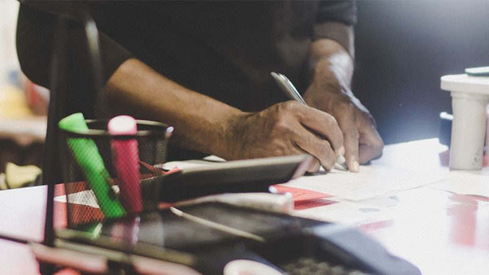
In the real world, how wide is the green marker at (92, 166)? The estimated width of the green marker at (92, 166) is 0.021 metres.
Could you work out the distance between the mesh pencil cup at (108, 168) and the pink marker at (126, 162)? The direct distance between the mesh pencil cup at (108, 168) and the pink marker at (126, 162) works out to 0.029 metres.
